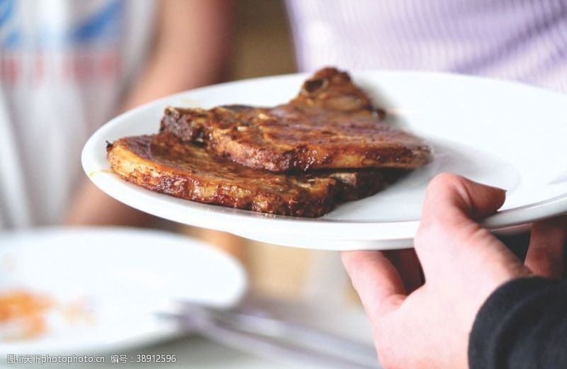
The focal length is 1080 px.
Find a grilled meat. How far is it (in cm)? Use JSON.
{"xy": [237, 178], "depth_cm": 59.1}
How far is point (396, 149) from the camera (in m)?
0.618
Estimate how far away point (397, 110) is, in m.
0.752
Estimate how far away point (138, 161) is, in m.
0.579
